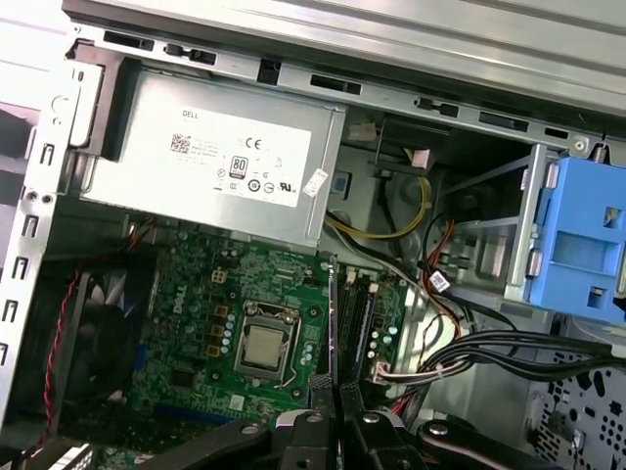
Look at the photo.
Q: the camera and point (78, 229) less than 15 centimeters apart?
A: No
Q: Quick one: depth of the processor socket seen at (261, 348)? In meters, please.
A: Around 0.346 meters.
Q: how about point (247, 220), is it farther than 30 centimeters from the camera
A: No
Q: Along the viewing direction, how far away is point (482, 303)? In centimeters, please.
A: 22.9 centimeters from the camera.
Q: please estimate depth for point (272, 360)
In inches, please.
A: Maybe 13.6 inches.
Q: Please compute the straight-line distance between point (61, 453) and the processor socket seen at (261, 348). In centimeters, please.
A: Approximately 16.4 centimeters.
